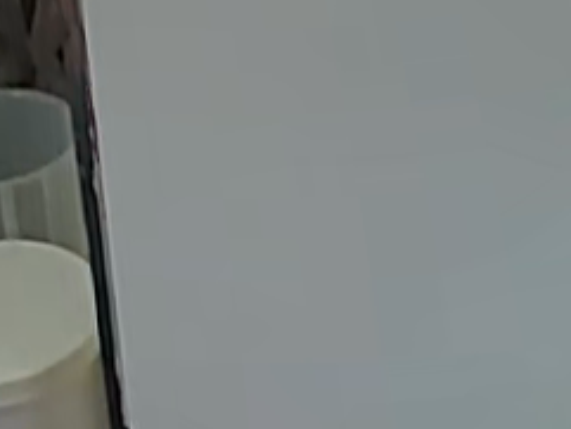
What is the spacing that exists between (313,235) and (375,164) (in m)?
0.122

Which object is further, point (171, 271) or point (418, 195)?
point (171, 271)

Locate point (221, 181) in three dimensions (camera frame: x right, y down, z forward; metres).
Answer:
(-0.043, -0.022, 1.022)

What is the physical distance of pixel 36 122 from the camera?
102.2 centimetres

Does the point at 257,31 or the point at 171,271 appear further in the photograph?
the point at 171,271

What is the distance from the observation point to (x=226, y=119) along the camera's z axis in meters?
0.950

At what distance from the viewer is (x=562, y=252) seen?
3.355ft

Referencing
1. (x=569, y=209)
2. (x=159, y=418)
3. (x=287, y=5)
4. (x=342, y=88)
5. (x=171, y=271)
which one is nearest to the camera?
(x=287, y=5)

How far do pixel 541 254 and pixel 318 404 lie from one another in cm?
28.9

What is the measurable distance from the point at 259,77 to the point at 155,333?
367mm

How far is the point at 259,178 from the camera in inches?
39.56

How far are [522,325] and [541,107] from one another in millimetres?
264

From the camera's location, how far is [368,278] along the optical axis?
1.097 meters

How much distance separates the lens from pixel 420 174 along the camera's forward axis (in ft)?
3.174

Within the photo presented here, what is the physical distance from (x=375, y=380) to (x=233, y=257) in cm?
18.0

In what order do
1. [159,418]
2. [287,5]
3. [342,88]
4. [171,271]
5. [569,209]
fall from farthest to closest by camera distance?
1. [159,418]
2. [171,271]
3. [569,209]
4. [342,88]
5. [287,5]

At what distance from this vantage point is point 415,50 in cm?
83.0

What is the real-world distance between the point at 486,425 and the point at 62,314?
0.443 meters

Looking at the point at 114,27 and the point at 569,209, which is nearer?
the point at 114,27

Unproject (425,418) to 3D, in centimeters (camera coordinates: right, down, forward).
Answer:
(11.2, 16.3, 121.2)

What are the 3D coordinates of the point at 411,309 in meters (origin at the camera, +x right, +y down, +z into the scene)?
(0.093, 0.070, 1.119)

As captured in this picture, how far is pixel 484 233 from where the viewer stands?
3.341ft

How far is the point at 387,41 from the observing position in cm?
81.9
